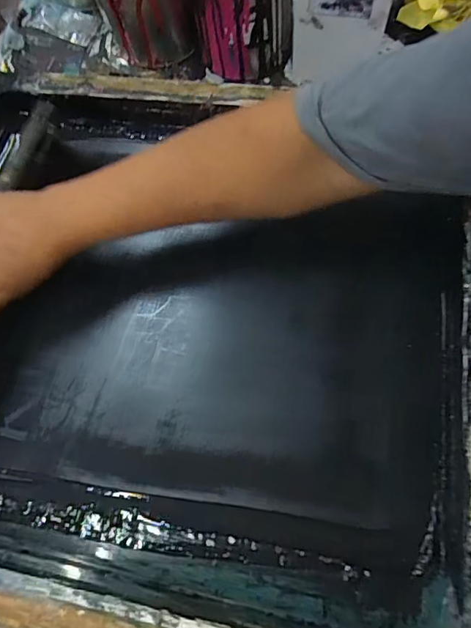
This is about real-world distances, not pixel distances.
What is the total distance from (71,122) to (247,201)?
298 mm

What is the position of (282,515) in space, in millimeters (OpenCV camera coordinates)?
(37, 138, 367)

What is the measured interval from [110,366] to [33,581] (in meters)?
0.145

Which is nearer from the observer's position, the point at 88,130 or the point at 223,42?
the point at 223,42

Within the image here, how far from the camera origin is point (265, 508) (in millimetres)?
370

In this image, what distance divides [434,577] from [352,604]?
0.058 m

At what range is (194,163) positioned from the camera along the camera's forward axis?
0.322m

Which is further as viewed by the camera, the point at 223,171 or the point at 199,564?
the point at 199,564

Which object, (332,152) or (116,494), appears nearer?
(332,152)

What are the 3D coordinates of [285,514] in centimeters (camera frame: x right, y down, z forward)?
(3.9, 13.7, 36.6)

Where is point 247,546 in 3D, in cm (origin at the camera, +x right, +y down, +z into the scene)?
(1.2, 15.7, 36.8)

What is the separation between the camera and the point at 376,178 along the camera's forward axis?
29.1 cm

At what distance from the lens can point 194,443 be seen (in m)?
0.390

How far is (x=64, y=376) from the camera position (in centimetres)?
43.3

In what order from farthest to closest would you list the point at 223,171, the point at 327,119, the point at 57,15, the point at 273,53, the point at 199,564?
1. the point at 57,15
2. the point at 273,53
3. the point at 199,564
4. the point at 223,171
5. the point at 327,119

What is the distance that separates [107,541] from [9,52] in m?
0.571

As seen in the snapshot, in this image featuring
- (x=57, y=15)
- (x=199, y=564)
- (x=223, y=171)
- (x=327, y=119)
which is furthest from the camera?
(x=57, y=15)

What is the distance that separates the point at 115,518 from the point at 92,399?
9.0cm

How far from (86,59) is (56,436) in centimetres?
44.0

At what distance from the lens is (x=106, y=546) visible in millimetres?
389

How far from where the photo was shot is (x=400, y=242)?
1.567ft

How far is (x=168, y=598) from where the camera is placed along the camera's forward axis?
367 millimetres

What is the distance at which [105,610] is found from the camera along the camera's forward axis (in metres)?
0.340
